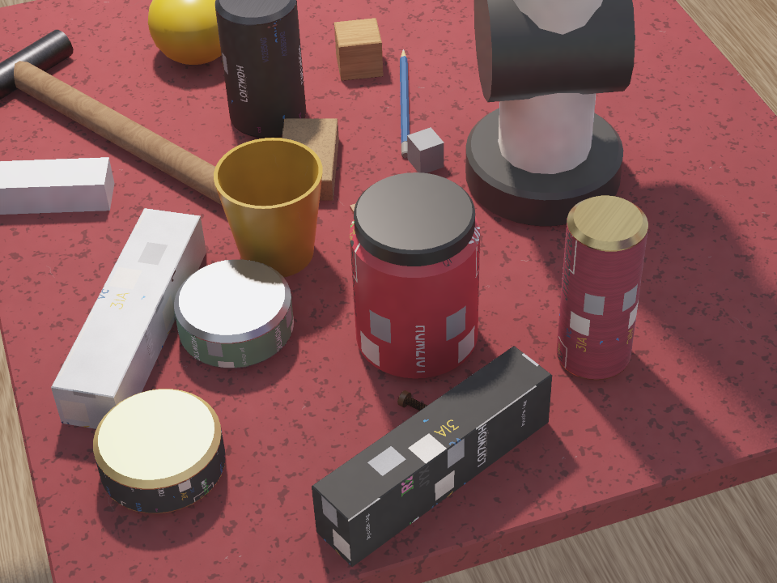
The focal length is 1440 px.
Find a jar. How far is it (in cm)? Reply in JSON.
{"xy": [415, 274], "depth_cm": 94.8}
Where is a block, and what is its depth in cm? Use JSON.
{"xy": [426, 151], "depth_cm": 116.9}
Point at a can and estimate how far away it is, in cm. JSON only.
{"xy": [261, 64], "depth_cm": 116.5}
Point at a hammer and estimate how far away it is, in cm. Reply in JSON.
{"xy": [98, 114], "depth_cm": 121.4}
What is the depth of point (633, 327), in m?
0.998
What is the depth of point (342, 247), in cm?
112.6
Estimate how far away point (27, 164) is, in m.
1.164
